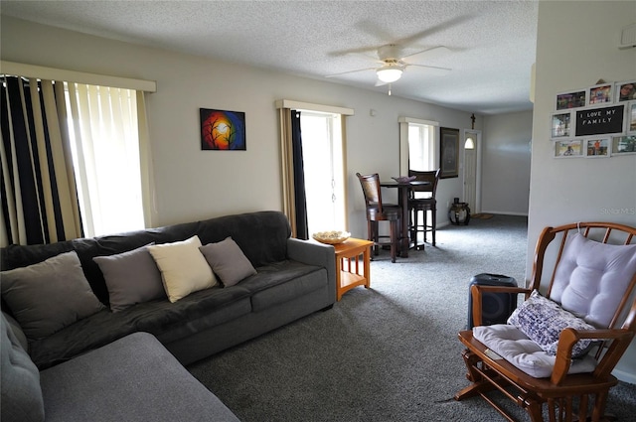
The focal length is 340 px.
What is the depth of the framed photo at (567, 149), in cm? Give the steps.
Edges: (554, 148), (583, 148)
Actual span ≈ 17.4 cm
Span in pixels = 583 - 554 = 29 px
Depth = focal length · actual span / span in pixels = 340 · 17.4 / 29 = 204.0 cm
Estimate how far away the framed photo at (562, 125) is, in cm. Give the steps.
Edges: (561, 112), (561, 137)
Actual span ≈ 15.1 cm
Span in pixels = 137 - 112 = 25 px
Depth = focal length · actual span / span in pixels = 340 · 15.1 / 25 = 205.4 cm
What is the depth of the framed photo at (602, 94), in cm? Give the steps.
Edges: (588, 94), (612, 94)
Actual span ≈ 13.8 cm
Span in pixels = 612 - 588 = 24 px
Depth = focal length · actual span / span in pixels = 340 · 13.8 / 24 = 195.5 cm
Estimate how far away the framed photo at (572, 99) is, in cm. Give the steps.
Edges: (555, 102), (585, 98)
Actual span ≈ 18.0 cm
Span in pixels = √((585 - 555)² + (102 - 98)²) = 30 px
Depth = focal length · actual span / span in pixels = 340 · 18.0 / 30 = 204.0 cm
